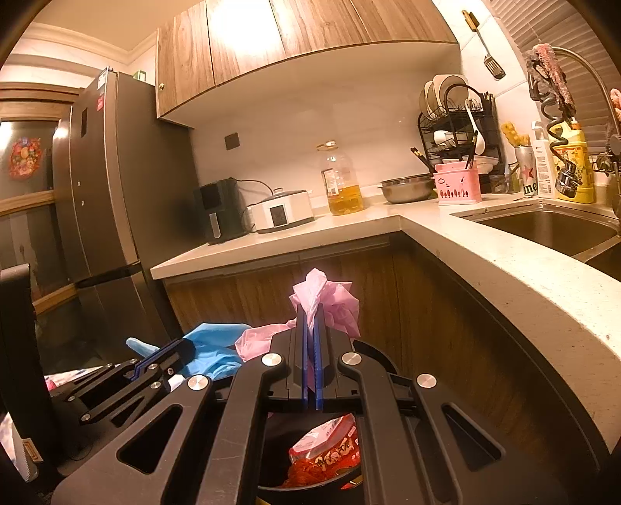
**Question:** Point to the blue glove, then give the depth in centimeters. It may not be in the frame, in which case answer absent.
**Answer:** (217, 350), 17.5 cm

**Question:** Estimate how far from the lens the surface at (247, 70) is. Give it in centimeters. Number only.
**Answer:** 79.8

